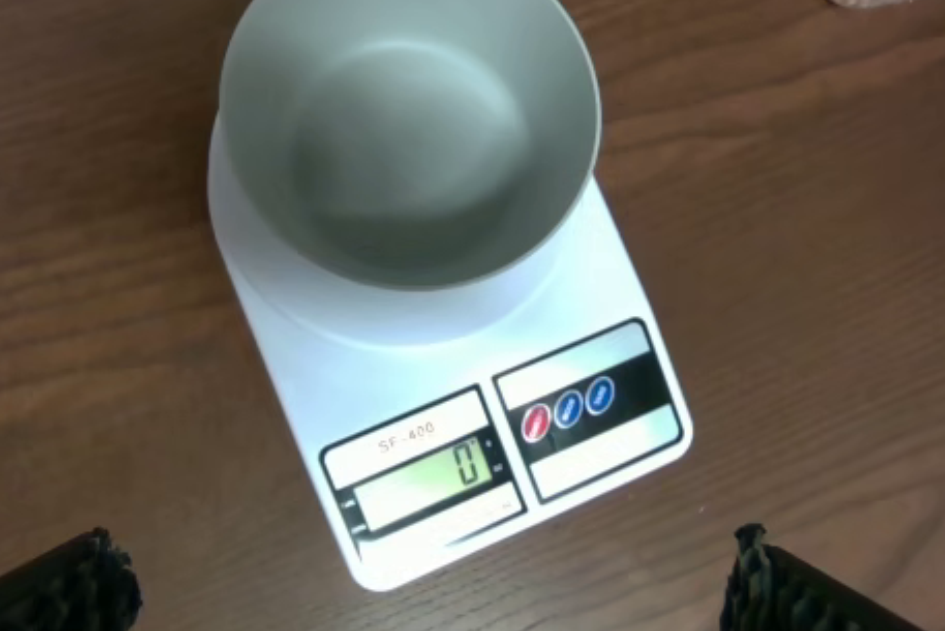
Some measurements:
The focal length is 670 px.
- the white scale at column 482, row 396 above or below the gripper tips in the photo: above
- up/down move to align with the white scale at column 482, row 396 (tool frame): down by 6.2 cm
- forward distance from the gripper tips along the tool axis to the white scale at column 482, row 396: 15.8 cm
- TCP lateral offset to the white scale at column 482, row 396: right by 1.9 cm
